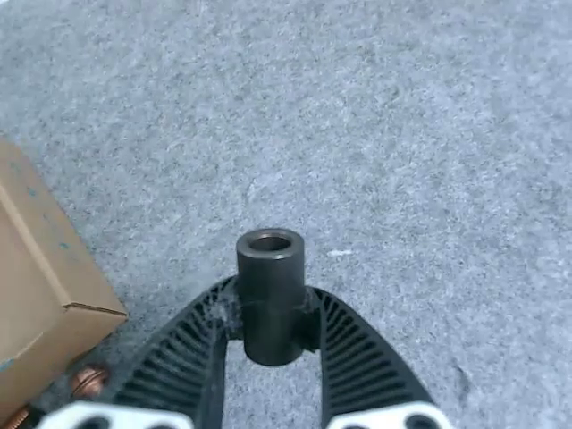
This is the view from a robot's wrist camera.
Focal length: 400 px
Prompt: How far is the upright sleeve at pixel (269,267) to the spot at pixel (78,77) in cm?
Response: The actual distance between the upright sleeve at pixel (269,267) and the spot at pixel (78,77) is close to 27.2 centimetres.

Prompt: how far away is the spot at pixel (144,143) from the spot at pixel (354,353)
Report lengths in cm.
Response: Taking depth into account, the spot at pixel (354,353) and the spot at pixel (144,143) are 22.3 centimetres apart.

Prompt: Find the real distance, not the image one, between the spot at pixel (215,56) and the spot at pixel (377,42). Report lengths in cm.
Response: Going straight from the spot at pixel (215,56) to the spot at pixel (377,42) covers 11.2 centimetres.

